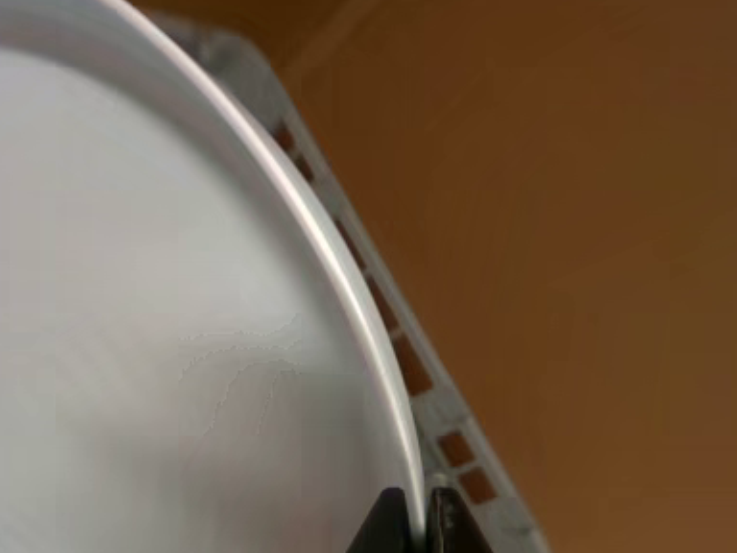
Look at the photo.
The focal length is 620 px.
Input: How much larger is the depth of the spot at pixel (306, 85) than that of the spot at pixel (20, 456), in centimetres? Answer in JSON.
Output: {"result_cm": 48.1}
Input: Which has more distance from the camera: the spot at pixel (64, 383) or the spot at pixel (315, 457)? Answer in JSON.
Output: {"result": "spot at pixel (64, 383)"}
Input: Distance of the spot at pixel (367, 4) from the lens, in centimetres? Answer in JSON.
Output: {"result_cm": 57.9}
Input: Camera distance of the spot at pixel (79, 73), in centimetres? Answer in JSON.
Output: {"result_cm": 12.3}
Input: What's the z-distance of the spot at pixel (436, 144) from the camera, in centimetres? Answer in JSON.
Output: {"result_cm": 56.8}
